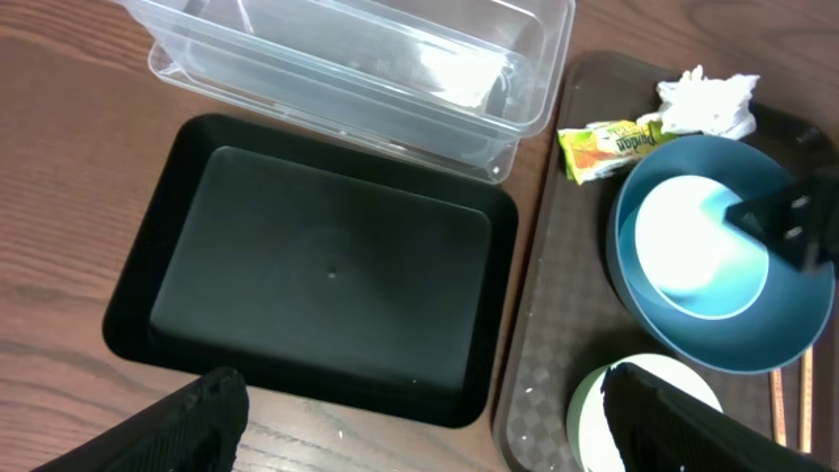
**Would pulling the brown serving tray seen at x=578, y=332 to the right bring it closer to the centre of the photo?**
no

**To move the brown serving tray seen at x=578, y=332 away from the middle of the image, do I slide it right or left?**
right

